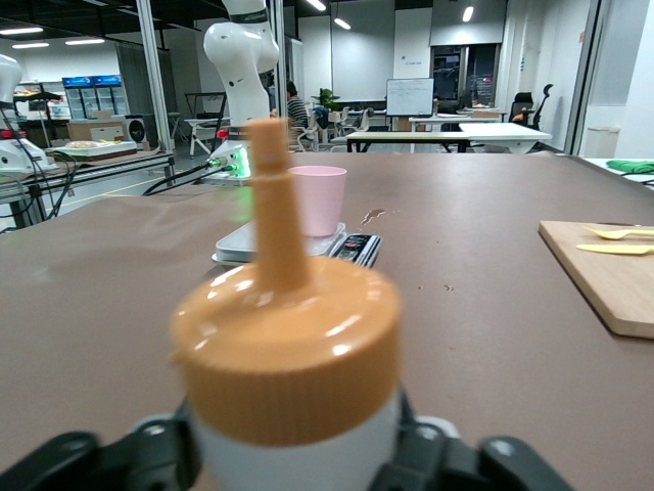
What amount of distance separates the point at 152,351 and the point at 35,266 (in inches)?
12.67

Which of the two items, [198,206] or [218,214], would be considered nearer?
[218,214]

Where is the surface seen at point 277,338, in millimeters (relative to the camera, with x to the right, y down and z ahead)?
(-12, 20, 89)

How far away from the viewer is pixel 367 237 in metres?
0.568

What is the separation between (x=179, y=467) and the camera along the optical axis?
104mm

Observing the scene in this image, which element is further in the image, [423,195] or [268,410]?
[423,195]

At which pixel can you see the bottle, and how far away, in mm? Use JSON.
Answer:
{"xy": [291, 348], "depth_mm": 87}

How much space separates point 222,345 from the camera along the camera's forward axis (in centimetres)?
9.0

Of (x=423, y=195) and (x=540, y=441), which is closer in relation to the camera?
(x=540, y=441)

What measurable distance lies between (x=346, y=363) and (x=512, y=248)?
1.835ft

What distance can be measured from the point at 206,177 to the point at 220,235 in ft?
1.664

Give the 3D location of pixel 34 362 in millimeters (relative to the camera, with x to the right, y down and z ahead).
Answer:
(-253, 99, 335)

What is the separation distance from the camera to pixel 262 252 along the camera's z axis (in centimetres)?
9.5

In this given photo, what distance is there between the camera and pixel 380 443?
0.341 feet

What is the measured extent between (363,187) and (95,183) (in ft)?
3.928

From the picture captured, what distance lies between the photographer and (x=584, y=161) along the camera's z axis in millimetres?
1406

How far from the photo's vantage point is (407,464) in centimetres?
9.4

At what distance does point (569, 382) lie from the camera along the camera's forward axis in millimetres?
300
